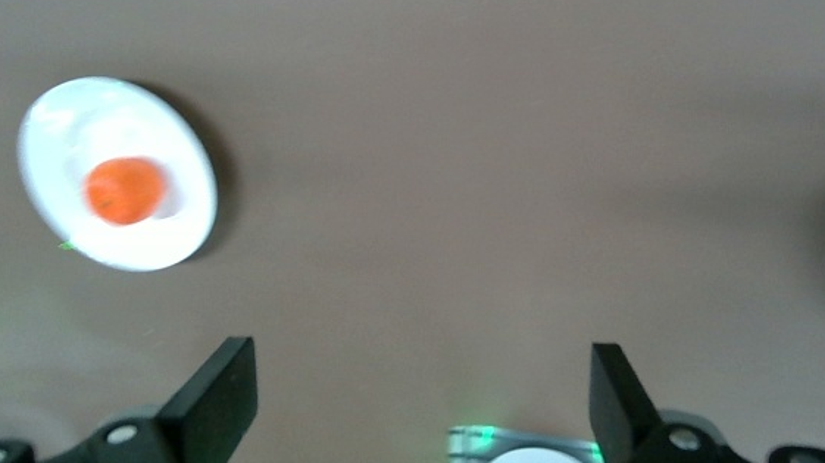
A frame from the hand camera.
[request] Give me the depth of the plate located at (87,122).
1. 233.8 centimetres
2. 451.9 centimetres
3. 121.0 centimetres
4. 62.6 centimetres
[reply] 4
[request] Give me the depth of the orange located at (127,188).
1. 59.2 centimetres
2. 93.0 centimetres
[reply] 1
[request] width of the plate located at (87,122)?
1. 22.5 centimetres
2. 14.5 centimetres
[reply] 1
